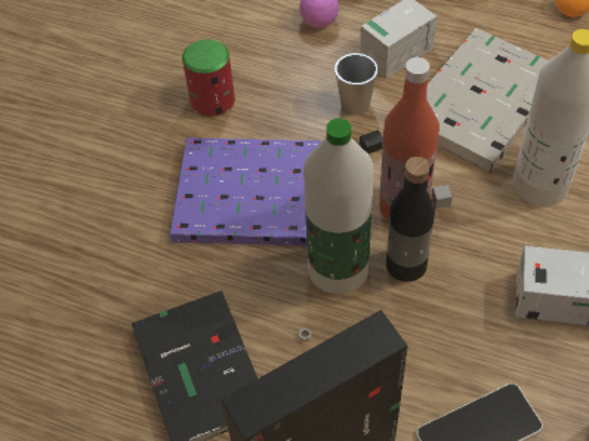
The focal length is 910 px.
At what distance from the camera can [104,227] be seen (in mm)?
1384

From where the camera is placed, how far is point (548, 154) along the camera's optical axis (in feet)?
4.19

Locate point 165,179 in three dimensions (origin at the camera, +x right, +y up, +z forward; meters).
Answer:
(-0.201, 0.064, 1.431)

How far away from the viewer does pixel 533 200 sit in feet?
4.49

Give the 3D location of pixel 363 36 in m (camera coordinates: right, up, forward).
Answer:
(0.115, 0.309, 1.518)

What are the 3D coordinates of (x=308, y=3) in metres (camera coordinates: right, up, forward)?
(0.024, 0.375, 1.565)

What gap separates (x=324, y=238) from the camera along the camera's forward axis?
1.19m

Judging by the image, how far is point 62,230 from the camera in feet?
4.54

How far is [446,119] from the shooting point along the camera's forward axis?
1.45 metres

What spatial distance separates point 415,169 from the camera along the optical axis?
1132mm

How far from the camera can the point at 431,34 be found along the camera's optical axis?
1.54 m

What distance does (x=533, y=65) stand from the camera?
4.939 feet
